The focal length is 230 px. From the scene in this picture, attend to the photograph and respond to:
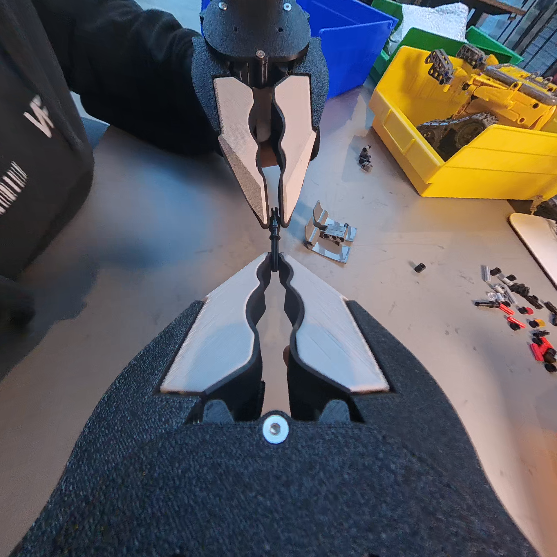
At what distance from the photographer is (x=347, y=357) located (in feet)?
0.24

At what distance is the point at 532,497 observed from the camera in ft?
0.53

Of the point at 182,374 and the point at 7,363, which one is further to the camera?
the point at 7,363

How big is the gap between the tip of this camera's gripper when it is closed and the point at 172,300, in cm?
9.5

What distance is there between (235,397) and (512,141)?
15.04 inches

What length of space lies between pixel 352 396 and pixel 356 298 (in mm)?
166

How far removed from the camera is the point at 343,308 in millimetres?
92

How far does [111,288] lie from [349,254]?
0.22 m

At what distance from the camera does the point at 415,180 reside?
33.2 cm

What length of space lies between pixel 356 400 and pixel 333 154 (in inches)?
14.15

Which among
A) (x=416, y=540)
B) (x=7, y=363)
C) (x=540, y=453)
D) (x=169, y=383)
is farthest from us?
(x=540, y=453)

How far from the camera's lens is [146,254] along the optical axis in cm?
20.0

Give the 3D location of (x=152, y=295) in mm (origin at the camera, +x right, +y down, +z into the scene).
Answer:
(-99, 13, 183)

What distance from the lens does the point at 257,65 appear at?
0.16 m

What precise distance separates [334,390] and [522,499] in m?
0.21

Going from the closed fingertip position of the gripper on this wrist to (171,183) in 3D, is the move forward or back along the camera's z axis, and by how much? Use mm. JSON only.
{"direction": "forward", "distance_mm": 97}

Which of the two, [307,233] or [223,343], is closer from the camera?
[223,343]

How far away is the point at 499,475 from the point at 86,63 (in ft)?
1.71

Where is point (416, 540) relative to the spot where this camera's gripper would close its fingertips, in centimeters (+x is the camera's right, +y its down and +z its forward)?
(2.2, 5.7, -11.5)

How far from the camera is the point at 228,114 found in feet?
0.50

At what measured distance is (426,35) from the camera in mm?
437

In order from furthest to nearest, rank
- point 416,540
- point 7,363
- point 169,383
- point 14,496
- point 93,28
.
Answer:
point 93,28
point 7,363
point 14,496
point 169,383
point 416,540

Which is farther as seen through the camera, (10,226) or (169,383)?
(10,226)

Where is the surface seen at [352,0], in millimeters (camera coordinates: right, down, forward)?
(142, -536, 451)

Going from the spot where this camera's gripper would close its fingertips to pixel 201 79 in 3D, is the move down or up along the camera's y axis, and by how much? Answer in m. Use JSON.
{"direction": "up", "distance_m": 0.116}

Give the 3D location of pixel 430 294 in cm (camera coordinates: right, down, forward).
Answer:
(15.7, 1.6, 24.1)

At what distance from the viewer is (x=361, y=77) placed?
47.1 centimetres
